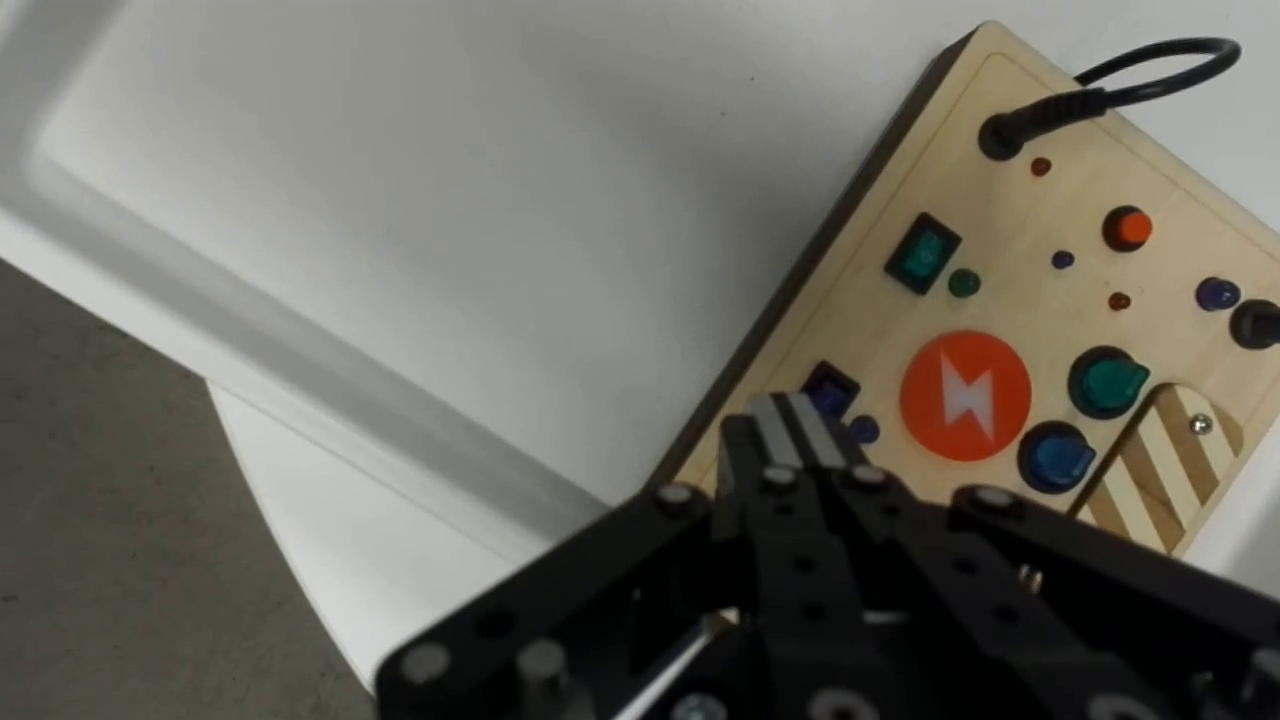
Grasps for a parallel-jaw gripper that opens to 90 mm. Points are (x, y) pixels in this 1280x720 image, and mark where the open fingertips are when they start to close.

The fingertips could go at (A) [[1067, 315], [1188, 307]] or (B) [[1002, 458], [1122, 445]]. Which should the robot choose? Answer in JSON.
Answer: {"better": "B", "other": "misses"}

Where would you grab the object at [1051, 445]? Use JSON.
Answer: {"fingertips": [[1005, 457], [1119, 459]]}

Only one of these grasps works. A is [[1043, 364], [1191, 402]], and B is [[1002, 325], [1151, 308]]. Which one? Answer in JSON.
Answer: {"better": "A", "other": "misses"}

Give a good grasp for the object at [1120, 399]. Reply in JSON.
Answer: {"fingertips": [[1069, 387], [1167, 375]]}

